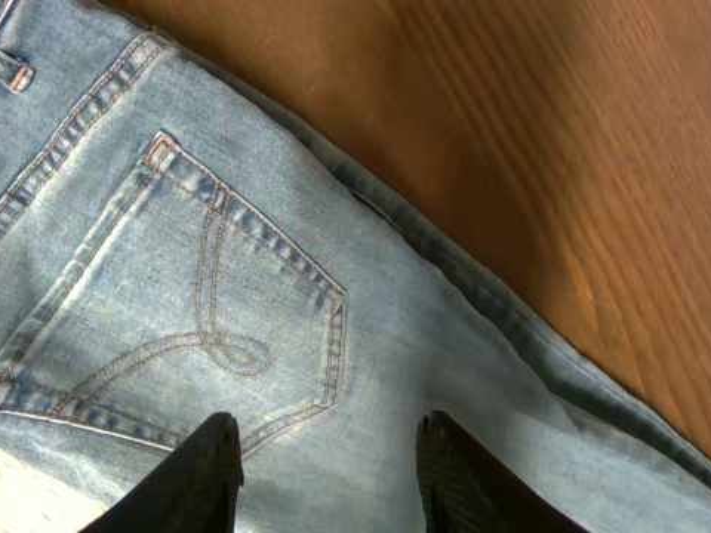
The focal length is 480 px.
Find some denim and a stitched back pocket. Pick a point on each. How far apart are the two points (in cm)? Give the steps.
Denim: at (139, 265), depth ≈ 21.4 cm
Stitched back pocket: at (182, 327), depth ≈ 22.9 cm
Difference in the image plane ≈ 3.3 cm
Depth difference = 22.9 - 21.4 = 1.5 cm
Straight-line distance = sqrt(difference in the image plane^2 + depth difference^2) = sqrt(3.3^2 + 1.5^2) = 3.6 cm
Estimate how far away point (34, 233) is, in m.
0.219
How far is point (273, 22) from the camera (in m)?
0.246
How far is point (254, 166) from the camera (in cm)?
21.0
